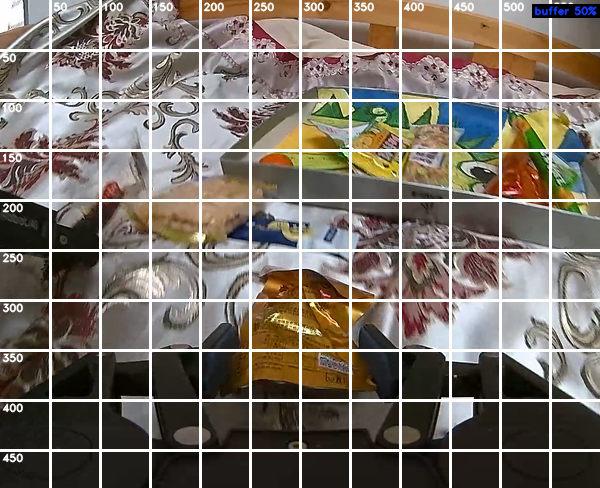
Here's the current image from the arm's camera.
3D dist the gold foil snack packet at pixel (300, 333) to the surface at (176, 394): 7cm
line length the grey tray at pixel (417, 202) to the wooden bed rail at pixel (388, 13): 45cm
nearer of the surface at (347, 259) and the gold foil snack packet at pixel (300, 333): The gold foil snack packet at pixel (300, 333)
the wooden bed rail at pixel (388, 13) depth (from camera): 51cm
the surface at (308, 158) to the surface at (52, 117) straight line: 34cm
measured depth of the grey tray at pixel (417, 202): 25cm
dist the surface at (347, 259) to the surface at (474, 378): 15cm
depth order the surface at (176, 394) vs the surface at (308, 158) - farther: The surface at (308, 158)
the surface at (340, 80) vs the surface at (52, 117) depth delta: 16cm
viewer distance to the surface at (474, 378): 8cm
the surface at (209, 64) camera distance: 52cm
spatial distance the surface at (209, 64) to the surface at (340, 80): 21cm
